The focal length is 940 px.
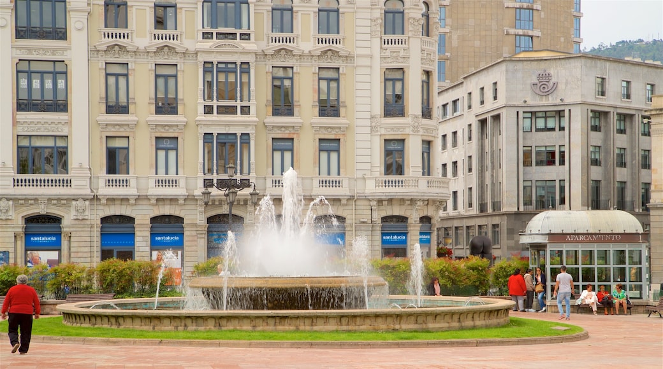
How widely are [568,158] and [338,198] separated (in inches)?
1023

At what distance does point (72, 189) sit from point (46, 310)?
577 inches

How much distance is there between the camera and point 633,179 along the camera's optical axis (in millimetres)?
68750

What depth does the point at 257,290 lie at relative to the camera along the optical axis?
22172 mm

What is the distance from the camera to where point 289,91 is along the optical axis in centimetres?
4728

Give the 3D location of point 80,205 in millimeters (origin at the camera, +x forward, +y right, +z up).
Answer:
(44750, -11887, -982)

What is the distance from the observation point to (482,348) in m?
19.6

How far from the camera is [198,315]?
20.7 metres

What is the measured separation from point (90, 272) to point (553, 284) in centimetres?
1714

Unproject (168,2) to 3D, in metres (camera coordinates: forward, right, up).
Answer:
(46.44, -8.01, 8.98)

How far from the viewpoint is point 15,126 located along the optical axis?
4472 centimetres

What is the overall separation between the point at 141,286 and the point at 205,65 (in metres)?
14.4

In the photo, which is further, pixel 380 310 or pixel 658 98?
pixel 658 98

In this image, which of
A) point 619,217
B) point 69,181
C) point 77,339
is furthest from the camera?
point 69,181

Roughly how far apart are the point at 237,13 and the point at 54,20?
8743mm

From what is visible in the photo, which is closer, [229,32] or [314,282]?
[314,282]

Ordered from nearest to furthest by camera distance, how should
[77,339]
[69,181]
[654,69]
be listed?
[77,339] → [69,181] → [654,69]

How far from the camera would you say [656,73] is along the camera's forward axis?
2756 inches

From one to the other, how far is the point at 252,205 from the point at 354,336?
2621cm

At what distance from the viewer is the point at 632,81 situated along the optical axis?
68.6 metres

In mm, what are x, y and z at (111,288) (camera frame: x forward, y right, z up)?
(35188, -8207, -3884)

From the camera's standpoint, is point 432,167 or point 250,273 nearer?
point 250,273

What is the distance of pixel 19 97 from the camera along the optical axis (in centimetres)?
4488
